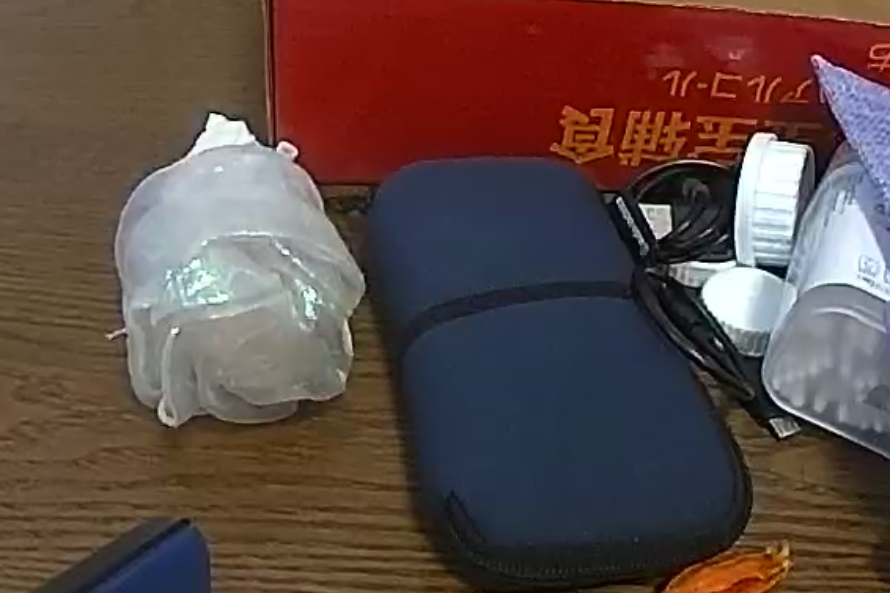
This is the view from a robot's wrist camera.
(1) To shift a digital zoom from framing the orange petal to framing the navy pouch, which horizontal direction must the view pan in the image, right or left?
A: right
B: left
Solution: B
(2) After turning this image 90 degrees to the left, is the open red cardboard box seen at (722, 114) in the bottom or top half?
A: bottom
B: top
Solution: B
(3) From the camera's view, does putting your hand on the left side of the orange petal and pushing move the orange petal toward the navy pouch?
A: no
B: yes
Solution: A
